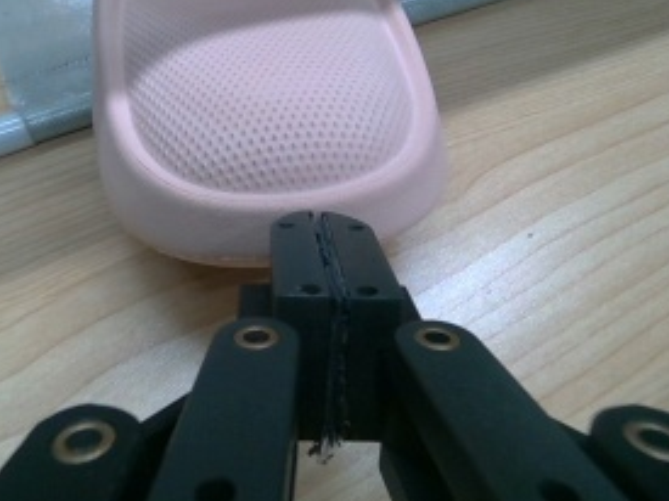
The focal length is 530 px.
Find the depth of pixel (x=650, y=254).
Roughly 16.5 centimetres.
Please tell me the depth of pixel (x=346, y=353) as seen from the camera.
Roughly 8.1 centimetres.
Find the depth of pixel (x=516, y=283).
Roughly 15.4 centimetres.
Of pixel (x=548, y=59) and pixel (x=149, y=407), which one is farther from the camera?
Pixel (x=548, y=59).
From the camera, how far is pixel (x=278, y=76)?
Roughly 11.4 centimetres.
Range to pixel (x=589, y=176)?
Roughly 17.9 centimetres.
